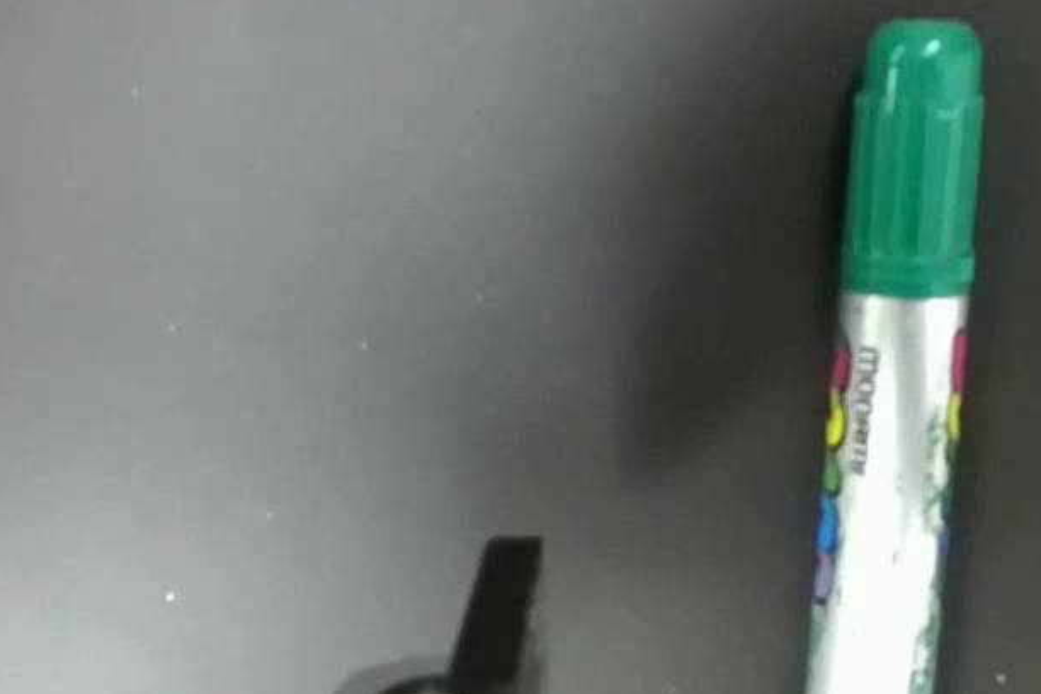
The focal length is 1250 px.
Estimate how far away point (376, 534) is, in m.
0.190
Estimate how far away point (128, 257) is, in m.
0.174
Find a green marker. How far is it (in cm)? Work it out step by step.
Location: (895, 432)
Edge pixels: (826, 429), (960, 440)
Size in the image = sqrt((960 - 826)^2 + (440 - 429)^2) = 134 px
Real size ≈ 1.8 cm
Distance from the camera = focal length * real size / size in the image = 1250 * 1.8 / 134 = 16.8 cm
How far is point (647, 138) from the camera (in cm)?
17.0
